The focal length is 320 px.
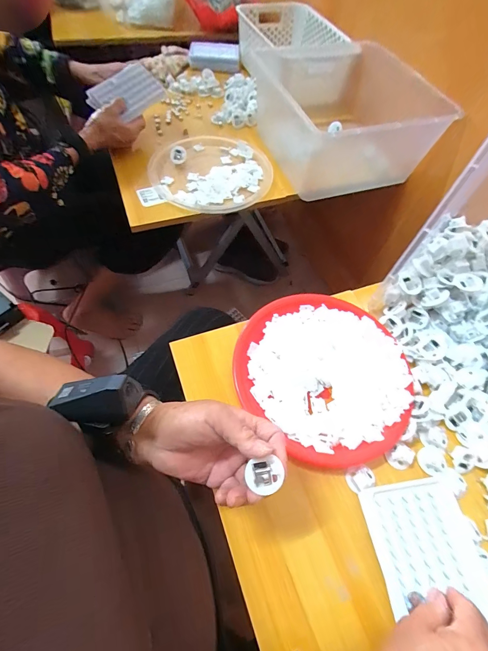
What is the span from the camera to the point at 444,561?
0.326 meters

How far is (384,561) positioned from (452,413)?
19.4 cm

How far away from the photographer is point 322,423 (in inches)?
15.42

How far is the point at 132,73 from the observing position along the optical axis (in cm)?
62.2

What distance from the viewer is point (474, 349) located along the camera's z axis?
432 millimetres

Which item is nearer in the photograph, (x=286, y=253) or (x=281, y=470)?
(x=281, y=470)

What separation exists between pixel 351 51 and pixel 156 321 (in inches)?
33.95

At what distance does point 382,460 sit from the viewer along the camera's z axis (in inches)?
15.05

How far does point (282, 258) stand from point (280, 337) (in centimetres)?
66.2

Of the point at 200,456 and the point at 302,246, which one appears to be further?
the point at 302,246

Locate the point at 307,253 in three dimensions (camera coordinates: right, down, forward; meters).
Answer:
(0.242, -0.275, 1.210)

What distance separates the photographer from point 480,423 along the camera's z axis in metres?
0.398

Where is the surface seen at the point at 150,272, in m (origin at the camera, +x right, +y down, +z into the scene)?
(-0.330, -0.189, 1.126)

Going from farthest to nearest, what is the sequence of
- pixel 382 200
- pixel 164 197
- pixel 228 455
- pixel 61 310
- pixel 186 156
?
1. pixel 382 200
2. pixel 61 310
3. pixel 186 156
4. pixel 164 197
5. pixel 228 455

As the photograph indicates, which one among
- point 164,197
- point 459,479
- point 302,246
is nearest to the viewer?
point 459,479

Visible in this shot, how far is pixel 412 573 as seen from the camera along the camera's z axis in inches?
12.46

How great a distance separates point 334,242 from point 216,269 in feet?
1.458

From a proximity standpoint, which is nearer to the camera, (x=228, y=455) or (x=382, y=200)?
(x=228, y=455)

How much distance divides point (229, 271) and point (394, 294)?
2.326 ft

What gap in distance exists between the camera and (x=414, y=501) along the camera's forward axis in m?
0.347

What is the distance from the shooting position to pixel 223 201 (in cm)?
59.6

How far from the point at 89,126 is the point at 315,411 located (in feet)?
2.000

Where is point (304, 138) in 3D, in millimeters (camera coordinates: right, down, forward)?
(123, -376, 639)
